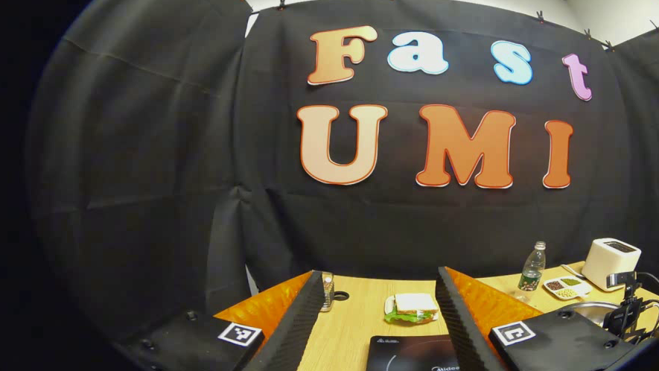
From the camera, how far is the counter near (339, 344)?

Approximately 427 millimetres.

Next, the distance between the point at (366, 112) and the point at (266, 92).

Approximately 414 millimetres.

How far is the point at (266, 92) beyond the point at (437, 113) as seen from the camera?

Approximately 145 millimetres.

